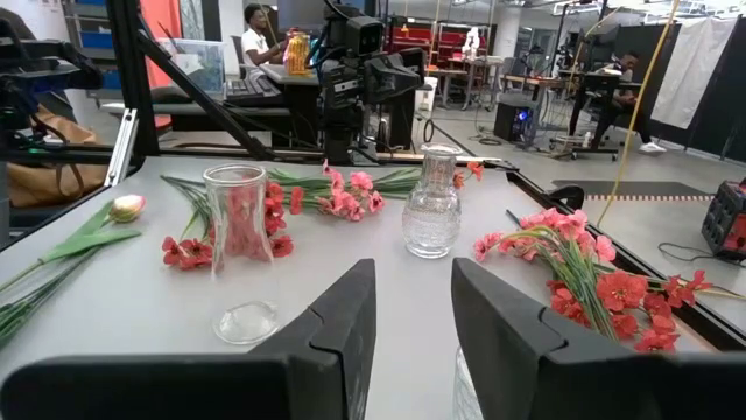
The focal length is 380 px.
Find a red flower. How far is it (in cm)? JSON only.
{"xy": [620, 287], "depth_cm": 36.0}
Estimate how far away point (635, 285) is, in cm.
36.3
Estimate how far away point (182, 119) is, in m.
1.02
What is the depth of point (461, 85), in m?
5.06
